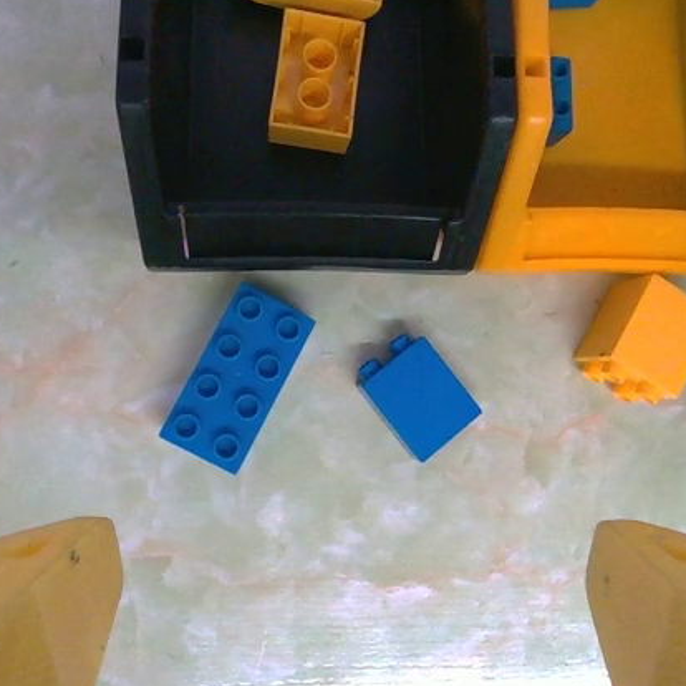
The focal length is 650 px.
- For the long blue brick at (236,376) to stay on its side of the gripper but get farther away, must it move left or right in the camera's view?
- Left.
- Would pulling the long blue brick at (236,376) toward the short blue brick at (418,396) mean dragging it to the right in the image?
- Yes.
